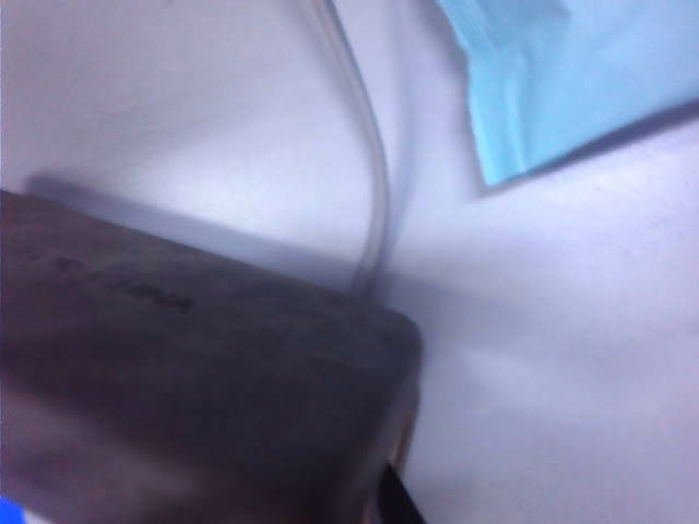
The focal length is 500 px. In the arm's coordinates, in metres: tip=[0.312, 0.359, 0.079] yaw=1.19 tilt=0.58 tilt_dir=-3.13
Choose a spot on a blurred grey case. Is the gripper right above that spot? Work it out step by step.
Blurred grey case: pixel (198, 372)
Where the gripper would land: (361, 394)
Offset right in the image ≈ -0.008 m
Offset up in the image ≈ 0.022 m
Image right, in the arm's axes = (cos(yaw), sin(yaw)) = (cos(1.19), sin(1.19)) = (0.372, 0.928)
Image up, in the arm's axes = (-sin(yaw), cos(yaw)) = (-0.928, 0.372)
Move = offset right · image right + offset up · image up = -0.008 · (0.372, 0.928) + 0.022 · (-0.928, 0.372) = (-0.023, 0.001) m
Goal = tip + move = (0.312, 0.359) + (-0.023, 0.001) = (0.289, 0.360) m
Length of the move = √((-0.023)² + 0.001²) = 0.023 m
Lined up (within 0.02 m)? 0.023 ≥ 0.02, so no
